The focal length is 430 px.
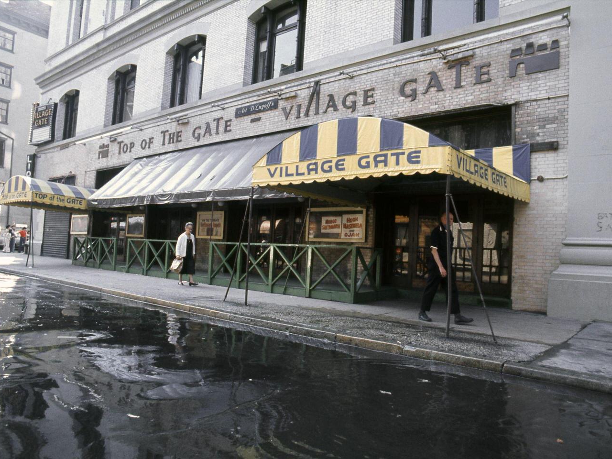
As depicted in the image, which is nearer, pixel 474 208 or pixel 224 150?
pixel 474 208

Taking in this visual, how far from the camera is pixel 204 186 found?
12.8 m

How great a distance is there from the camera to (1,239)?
3395 cm

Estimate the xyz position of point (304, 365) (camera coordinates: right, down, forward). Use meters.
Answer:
(-0.02, 1.62, 5.20)

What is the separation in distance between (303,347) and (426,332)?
2.03m

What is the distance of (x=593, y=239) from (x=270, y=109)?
9.33 meters

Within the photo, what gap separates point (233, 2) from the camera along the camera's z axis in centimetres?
1518

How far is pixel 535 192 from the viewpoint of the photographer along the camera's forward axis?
909 centimetres

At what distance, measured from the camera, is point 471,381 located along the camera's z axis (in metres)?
4.84

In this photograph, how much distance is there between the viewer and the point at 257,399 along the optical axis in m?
3.93

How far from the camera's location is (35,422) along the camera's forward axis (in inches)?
124

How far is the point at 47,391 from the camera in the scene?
3796mm

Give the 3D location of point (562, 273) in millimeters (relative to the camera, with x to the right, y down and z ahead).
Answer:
(4906, 838, 8404)

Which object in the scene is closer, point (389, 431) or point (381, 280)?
point (389, 431)

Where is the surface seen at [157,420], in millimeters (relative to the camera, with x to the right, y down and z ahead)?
(-1155, 1477, 3350)

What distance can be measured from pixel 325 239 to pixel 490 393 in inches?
320

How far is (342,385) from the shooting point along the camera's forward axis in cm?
448

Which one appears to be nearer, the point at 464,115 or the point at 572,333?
the point at 572,333

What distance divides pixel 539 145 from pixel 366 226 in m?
4.37

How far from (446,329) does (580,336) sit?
2.10 m

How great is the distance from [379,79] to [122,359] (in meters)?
9.36

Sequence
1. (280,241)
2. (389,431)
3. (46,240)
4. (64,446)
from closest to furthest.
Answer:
(64,446) < (389,431) < (280,241) < (46,240)

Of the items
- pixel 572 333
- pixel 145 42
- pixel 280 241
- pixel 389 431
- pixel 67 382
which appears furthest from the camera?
pixel 145 42
